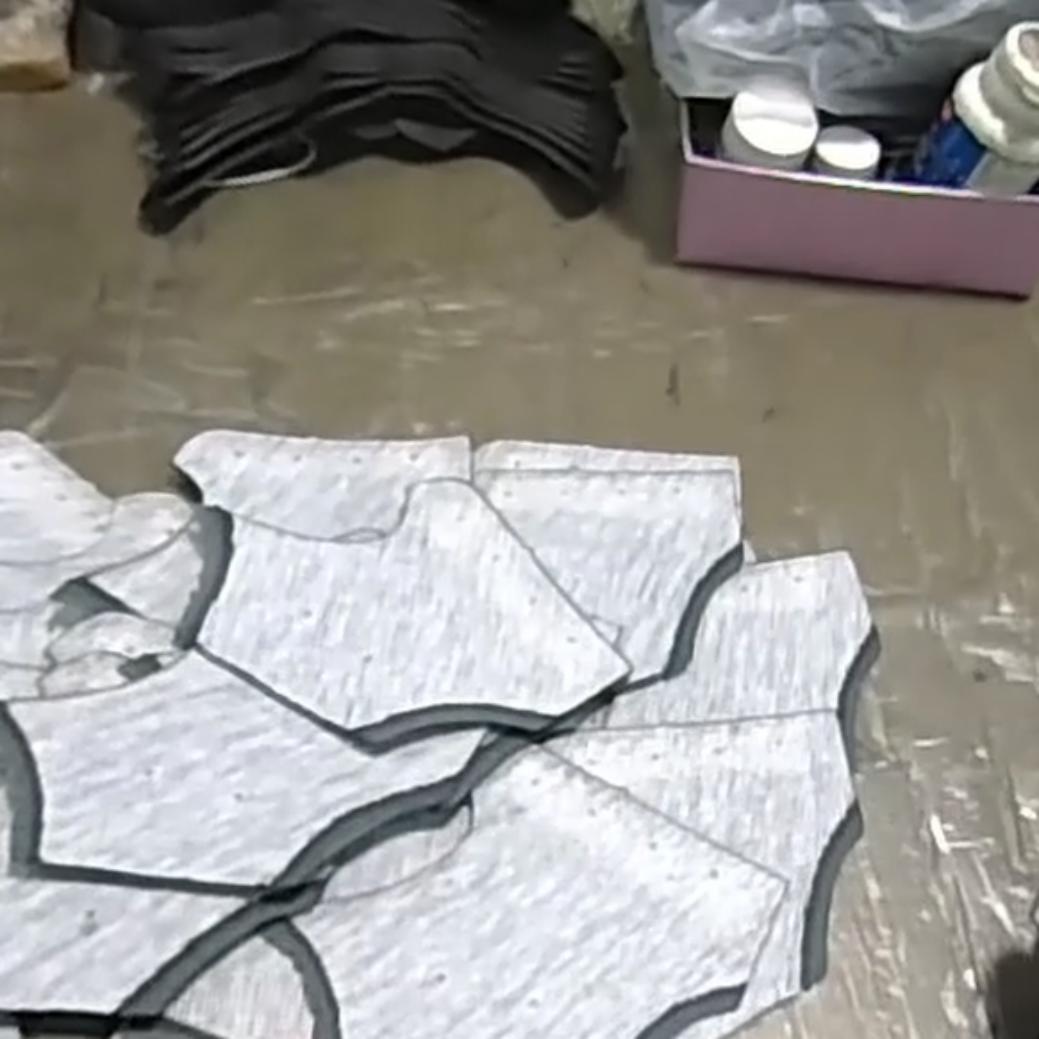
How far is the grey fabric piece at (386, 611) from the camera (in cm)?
45.4
